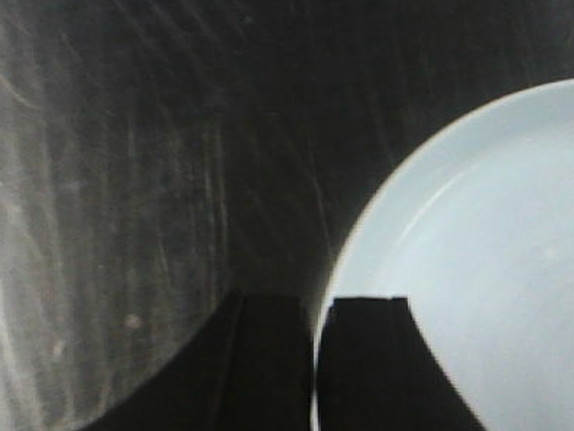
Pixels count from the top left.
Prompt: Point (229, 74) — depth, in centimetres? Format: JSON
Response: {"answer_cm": 23.4}

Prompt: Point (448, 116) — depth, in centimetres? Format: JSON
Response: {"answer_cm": 23.4}

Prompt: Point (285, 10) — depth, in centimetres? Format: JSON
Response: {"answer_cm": 24.1}

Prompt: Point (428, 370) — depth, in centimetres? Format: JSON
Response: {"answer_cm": 9.2}

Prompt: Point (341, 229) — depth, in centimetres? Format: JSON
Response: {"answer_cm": 22.4}

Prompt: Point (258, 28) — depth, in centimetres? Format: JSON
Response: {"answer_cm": 23.9}

